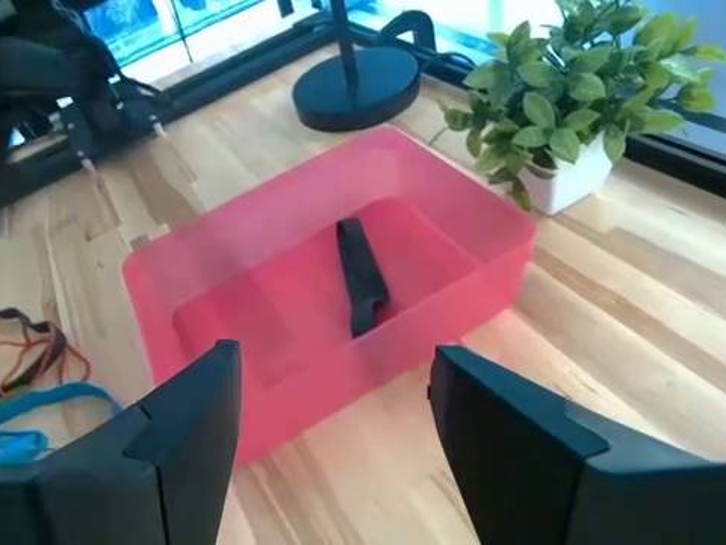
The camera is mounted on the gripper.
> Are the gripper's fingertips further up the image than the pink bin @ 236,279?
No.
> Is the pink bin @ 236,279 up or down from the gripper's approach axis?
To aim directly at the pink bin @ 236,279, the end effector must shift, in its own frame, down.
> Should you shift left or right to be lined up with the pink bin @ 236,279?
That's left.
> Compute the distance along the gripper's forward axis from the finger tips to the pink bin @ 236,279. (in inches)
12.3 in more.
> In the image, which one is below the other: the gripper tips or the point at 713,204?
In the image, the gripper tips are below the point at 713,204.
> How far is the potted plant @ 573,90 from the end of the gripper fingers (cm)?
Looks like 27.2 cm.
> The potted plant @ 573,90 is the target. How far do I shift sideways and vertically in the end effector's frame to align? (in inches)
The gripper should go 6.2 in right and 2.2 in up.
